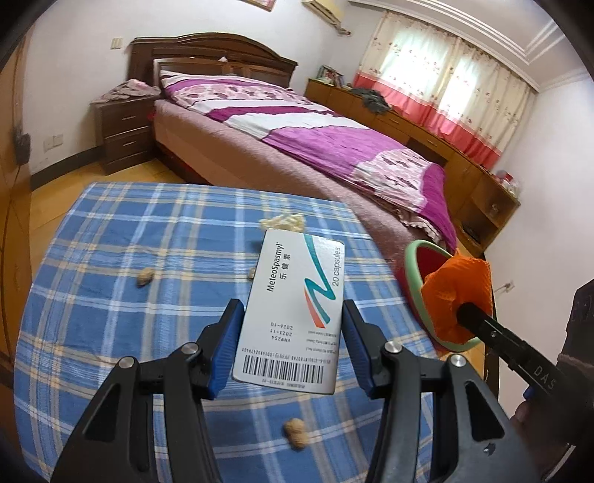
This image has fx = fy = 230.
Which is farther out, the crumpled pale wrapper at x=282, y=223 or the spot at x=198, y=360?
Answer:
the crumpled pale wrapper at x=282, y=223
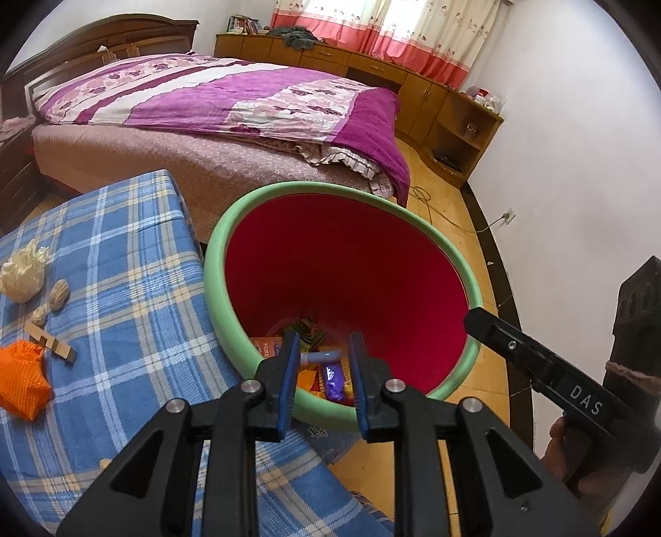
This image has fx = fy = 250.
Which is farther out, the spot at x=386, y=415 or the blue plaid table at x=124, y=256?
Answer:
the blue plaid table at x=124, y=256
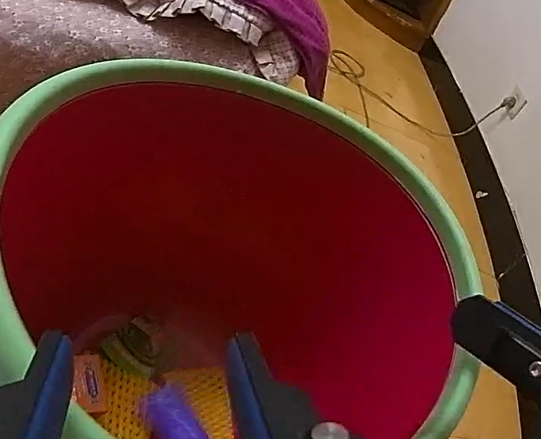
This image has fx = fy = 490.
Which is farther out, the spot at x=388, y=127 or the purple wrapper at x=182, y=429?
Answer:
the spot at x=388, y=127
